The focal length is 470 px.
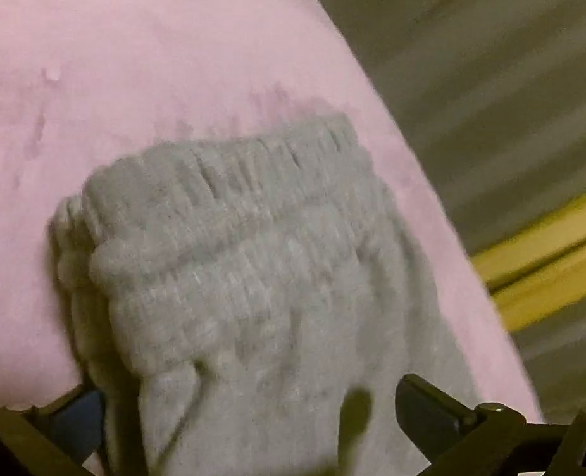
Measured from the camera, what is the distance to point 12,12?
14.4 centimetres

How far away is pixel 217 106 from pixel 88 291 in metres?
0.129

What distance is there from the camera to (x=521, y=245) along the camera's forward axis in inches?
43.57

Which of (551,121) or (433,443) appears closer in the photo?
(433,443)

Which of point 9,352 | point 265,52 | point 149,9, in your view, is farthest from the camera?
point 265,52

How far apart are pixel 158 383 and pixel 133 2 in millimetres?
189

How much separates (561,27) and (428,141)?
458mm

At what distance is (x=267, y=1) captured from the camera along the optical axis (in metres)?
0.350

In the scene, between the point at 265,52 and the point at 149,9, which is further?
the point at 265,52

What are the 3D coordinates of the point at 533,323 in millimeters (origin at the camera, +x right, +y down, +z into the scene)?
(644, 214, 1129)

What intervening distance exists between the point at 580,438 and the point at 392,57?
116.5cm

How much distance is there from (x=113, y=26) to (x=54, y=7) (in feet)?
0.100

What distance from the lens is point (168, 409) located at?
0.366 ft

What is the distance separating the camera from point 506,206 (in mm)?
1098

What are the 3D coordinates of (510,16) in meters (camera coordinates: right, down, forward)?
(0.521, -0.535, 0.956)

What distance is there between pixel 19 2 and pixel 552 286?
1233 mm

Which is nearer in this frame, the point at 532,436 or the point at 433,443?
the point at 532,436

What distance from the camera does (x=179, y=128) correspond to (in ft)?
0.625

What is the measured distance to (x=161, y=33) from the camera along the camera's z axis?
0.701 feet

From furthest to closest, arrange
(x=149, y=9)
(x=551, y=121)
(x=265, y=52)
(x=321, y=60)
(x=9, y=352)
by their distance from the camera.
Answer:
(x=551, y=121)
(x=321, y=60)
(x=265, y=52)
(x=149, y=9)
(x=9, y=352)

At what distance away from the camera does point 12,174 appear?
0.391 ft

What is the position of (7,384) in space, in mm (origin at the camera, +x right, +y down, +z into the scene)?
(-69, 34, 95)

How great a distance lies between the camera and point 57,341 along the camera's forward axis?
0.111 m
